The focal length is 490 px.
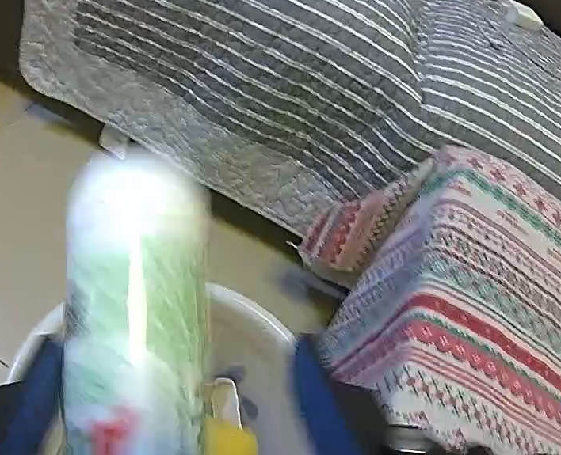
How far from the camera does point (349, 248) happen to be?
0.57 m

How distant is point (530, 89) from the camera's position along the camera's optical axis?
52.8cm

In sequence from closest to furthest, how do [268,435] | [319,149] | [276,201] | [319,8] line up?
[268,435] → [319,8] → [319,149] → [276,201]

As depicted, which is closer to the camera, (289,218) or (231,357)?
(231,357)

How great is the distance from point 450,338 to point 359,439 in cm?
27.1

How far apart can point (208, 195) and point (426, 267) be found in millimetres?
442

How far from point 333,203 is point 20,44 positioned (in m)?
0.51

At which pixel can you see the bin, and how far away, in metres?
(266, 324), 0.296 metres

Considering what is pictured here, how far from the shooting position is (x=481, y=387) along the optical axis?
31.3cm

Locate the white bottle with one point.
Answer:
(136, 333)

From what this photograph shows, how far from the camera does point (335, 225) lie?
564mm

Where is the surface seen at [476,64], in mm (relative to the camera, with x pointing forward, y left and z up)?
(529, -242, 189)

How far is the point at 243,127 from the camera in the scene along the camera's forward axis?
59.1 centimetres

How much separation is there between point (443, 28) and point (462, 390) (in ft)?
1.59

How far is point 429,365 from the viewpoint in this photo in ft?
1.03

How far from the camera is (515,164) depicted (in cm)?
50.2

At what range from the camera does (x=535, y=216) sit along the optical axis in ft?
1.49

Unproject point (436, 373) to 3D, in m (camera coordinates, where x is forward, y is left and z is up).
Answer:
(0.312, -0.109, -0.098)

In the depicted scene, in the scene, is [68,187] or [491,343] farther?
[68,187]
